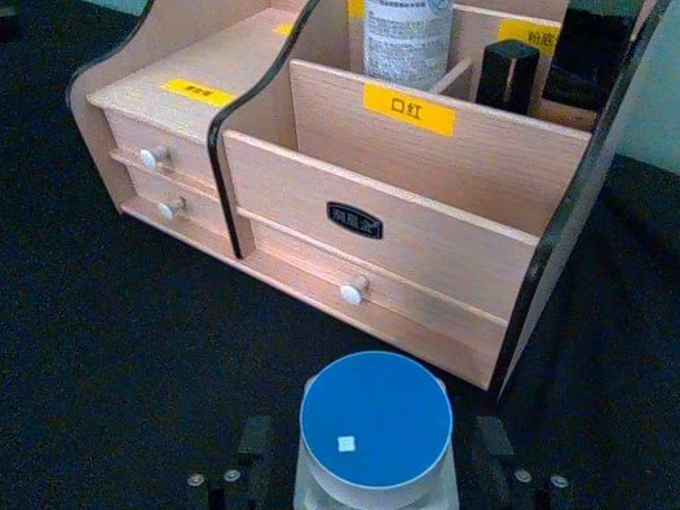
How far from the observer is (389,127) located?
26.6cm

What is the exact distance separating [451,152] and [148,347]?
0.191 m

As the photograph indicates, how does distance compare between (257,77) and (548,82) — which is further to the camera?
(257,77)

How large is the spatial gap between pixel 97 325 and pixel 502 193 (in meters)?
0.233

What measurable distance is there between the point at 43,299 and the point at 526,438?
0.924 ft

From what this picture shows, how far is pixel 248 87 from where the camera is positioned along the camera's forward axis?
1.002 feet

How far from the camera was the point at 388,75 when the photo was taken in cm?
26.4

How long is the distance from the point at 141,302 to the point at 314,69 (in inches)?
6.52

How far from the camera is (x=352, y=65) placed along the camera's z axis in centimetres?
33.0

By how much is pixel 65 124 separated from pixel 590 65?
430mm

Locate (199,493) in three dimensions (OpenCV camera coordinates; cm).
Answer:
(-3.6, 6.1, 12.9)

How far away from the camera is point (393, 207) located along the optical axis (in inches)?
8.63

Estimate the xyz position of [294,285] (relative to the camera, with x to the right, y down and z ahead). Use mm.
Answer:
(-26, 18, 293)

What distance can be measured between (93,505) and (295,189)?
16.8cm

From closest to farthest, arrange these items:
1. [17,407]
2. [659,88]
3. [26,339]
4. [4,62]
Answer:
[17,407]
[26,339]
[659,88]
[4,62]

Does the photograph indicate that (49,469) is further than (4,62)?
No

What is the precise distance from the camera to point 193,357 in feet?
0.891

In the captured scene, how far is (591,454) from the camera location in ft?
0.737

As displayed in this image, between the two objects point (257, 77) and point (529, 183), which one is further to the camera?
point (257, 77)

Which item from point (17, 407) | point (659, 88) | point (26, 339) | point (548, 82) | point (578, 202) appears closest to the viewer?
point (578, 202)

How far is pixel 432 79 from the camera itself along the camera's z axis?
0.879 ft

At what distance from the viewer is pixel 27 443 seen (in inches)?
9.50

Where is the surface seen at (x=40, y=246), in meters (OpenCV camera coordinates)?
(-0.199, -0.005, 0.341)
